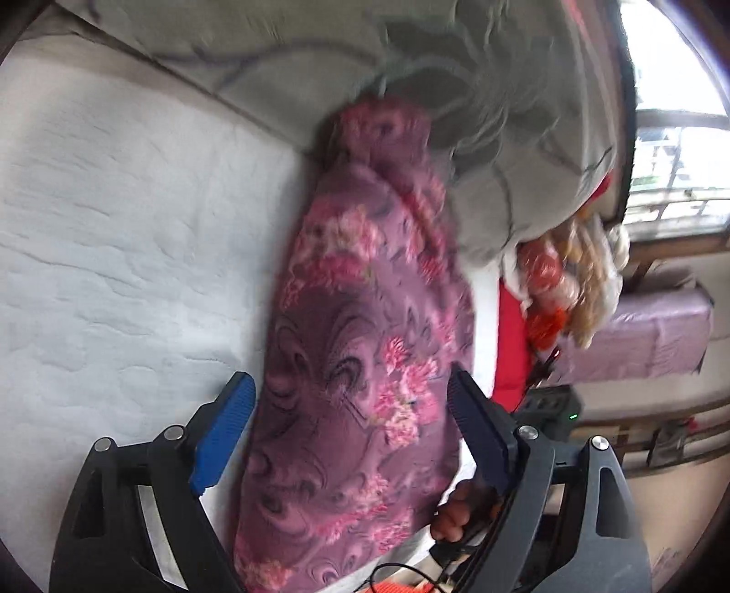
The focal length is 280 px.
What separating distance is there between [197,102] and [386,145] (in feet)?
0.38

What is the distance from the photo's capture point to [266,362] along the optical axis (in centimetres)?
13.7

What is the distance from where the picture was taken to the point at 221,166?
0.12 m

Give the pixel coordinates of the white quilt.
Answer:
(114, 228)

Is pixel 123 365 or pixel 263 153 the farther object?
pixel 263 153

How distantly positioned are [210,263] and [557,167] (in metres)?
0.32

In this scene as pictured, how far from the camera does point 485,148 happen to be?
0.20 m

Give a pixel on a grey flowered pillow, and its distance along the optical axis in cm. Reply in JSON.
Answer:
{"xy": [502, 114], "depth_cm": 16.5}

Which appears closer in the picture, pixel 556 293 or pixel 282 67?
pixel 282 67

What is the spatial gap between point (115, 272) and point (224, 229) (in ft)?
0.19

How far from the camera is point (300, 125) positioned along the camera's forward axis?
15.3cm

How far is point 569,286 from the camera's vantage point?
2.300 feet

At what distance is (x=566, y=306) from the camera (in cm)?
74.4

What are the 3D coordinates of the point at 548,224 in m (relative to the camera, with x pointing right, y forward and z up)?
(0.255, 0.302, 0.102)

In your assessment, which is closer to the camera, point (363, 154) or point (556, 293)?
point (363, 154)

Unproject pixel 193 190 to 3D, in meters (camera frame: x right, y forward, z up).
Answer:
(-0.079, 0.112, 0.053)

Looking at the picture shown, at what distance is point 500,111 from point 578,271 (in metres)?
0.79

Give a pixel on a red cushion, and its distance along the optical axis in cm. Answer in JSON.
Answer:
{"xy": [511, 356], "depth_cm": 66.4}

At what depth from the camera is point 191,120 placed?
10.9cm

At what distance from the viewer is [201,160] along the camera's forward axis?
0.12m
